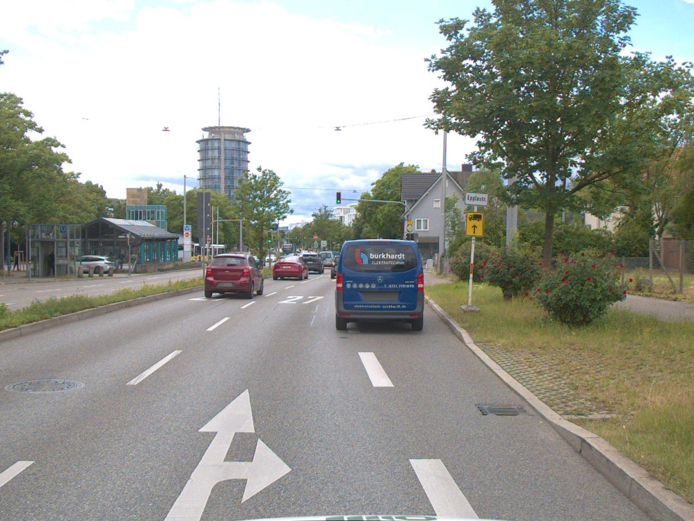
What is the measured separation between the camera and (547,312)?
16.9m

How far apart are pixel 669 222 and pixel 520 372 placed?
142 feet

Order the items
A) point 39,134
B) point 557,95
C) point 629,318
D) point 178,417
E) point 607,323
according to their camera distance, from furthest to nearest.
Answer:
1. point 39,134
2. point 557,95
3. point 629,318
4. point 607,323
5. point 178,417

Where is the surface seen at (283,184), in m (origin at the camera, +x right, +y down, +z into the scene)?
(-4.70, -5.35, 51.57)

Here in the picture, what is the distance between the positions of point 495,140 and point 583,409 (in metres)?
9.88

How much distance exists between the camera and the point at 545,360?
33.6 feet

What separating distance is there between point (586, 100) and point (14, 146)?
45322 millimetres

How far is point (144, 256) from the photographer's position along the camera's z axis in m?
60.7

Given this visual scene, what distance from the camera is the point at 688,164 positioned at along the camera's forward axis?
4155 centimetres

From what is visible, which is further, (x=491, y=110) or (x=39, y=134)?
(x=39, y=134)

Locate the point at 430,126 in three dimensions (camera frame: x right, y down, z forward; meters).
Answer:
(2.16, -3.28, 18.01)

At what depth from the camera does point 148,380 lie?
8502 millimetres

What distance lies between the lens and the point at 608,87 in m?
14.7

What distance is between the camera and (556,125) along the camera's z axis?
17.2 m

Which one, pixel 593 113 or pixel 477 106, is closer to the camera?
pixel 593 113

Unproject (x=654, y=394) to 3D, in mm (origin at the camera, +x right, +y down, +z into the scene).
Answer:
(3190, 1319, 7286)

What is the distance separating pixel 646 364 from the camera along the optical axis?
9671mm

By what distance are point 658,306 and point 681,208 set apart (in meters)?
28.8

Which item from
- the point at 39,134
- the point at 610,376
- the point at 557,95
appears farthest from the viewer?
the point at 39,134

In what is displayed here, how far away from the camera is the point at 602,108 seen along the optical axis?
14.7 m

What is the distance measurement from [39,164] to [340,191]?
883 inches

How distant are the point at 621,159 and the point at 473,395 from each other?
32.0 ft

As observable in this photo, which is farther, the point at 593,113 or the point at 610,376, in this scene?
the point at 593,113
